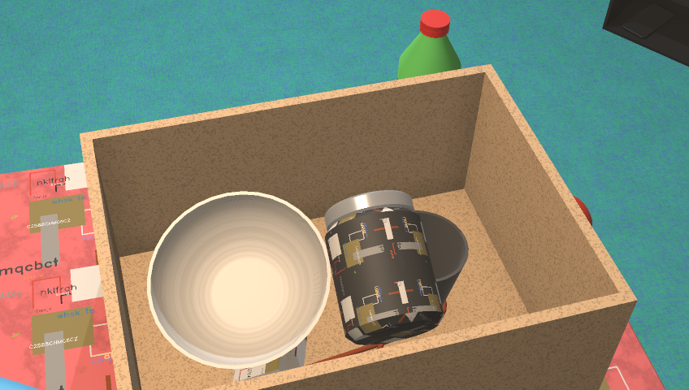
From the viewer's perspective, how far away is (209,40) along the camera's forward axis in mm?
2373

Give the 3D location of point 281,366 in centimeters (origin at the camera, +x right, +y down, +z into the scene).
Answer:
(-5.2, 14.3, 77.6)

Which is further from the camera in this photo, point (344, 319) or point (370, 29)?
point (370, 29)

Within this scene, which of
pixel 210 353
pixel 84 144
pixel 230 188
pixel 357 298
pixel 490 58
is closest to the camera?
pixel 357 298

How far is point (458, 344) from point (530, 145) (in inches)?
9.09

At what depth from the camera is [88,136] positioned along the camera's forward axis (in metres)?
0.840

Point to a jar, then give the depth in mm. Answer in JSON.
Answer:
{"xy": [381, 268], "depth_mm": 730}

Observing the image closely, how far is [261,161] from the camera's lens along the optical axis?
918mm

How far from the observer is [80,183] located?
1.033 metres

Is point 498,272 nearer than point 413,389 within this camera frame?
No

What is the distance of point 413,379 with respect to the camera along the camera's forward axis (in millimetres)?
722

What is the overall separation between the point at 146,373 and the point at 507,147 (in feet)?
1.317

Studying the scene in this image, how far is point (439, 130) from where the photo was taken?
960 millimetres

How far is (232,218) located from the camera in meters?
0.829

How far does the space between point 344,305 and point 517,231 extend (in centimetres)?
24.6

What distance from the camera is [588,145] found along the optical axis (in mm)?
2151

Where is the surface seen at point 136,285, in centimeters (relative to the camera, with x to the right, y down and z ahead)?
(-20.8, 9.1, 93.6)

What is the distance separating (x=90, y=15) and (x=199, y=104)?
464mm
